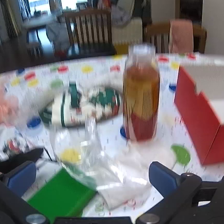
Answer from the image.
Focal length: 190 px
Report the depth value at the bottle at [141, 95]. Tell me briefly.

Measured from the camera, the bottle at [141, 95] is 0.302m away.

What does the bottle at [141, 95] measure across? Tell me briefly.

The true width of the bottle at [141, 95] is 0.062m.

